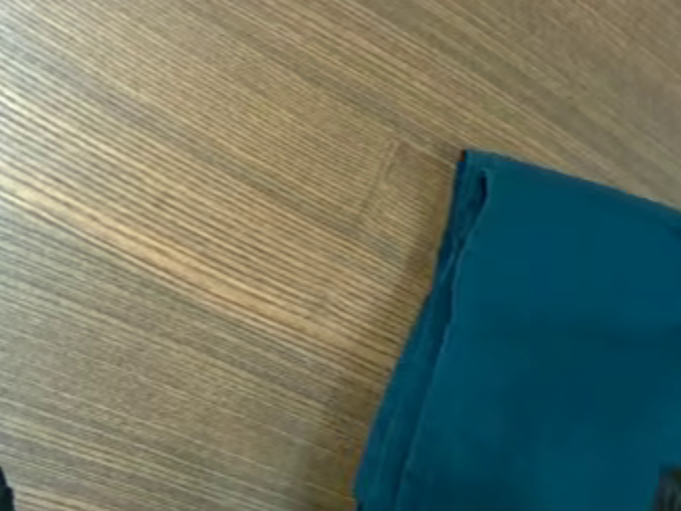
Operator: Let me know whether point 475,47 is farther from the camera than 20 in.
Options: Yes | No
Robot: No
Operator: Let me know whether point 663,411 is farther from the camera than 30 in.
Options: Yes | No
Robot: No
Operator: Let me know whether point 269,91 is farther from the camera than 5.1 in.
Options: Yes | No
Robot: Yes
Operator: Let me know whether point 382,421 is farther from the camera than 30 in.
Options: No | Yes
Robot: No
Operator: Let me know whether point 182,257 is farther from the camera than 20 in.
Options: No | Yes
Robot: No
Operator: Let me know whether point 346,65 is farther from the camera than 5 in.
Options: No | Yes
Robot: Yes
